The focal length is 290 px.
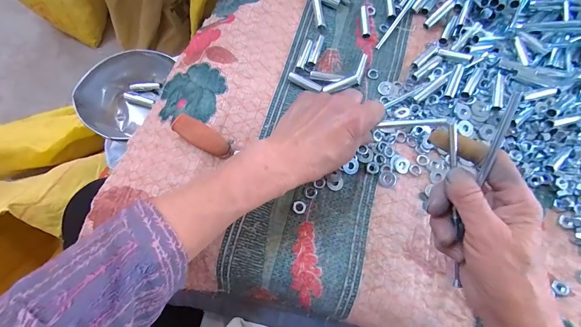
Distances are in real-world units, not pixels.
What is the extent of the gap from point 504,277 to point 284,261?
17.9 cm

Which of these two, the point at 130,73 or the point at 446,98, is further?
the point at 130,73

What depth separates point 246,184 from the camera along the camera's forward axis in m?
0.244

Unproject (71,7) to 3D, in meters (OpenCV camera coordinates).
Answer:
(-0.648, -0.460, 0.872)

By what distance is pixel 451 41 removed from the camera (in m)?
0.373

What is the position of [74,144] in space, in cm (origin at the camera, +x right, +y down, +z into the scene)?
(-47.3, -4.2, 64.5)

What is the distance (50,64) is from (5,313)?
3.255 ft

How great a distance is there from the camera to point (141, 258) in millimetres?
213

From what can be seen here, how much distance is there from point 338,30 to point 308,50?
2.08 inches

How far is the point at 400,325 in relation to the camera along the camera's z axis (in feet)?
0.927

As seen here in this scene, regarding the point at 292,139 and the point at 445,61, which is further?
the point at 445,61

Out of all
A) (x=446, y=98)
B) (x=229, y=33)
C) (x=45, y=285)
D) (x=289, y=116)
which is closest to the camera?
(x=45, y=285)

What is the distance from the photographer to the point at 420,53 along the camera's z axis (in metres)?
0.373

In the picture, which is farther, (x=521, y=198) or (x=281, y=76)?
(x=281, y=76)

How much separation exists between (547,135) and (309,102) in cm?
27.2

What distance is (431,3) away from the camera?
385 millimetres

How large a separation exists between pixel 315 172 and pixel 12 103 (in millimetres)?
1041

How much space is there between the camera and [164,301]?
24.5 centimetres

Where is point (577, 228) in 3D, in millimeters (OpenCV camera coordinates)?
(300, 68, 308)

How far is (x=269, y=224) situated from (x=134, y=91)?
0.299 metres

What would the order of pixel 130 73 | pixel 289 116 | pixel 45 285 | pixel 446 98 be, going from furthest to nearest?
pixel 130 73
pixel 446 98
pixel 289 116
pixel 45 285

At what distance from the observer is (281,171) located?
253 millimetres

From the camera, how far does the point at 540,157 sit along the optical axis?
1.086 ft
